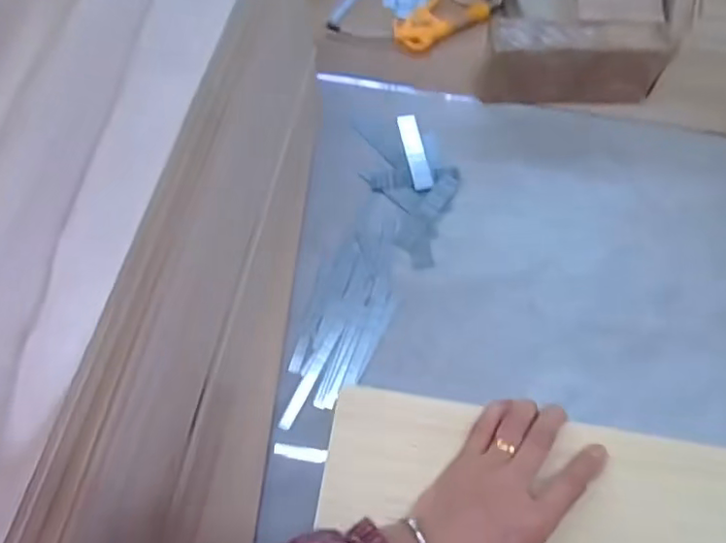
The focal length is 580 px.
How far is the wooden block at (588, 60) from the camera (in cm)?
70.9
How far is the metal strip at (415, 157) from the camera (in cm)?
72.8
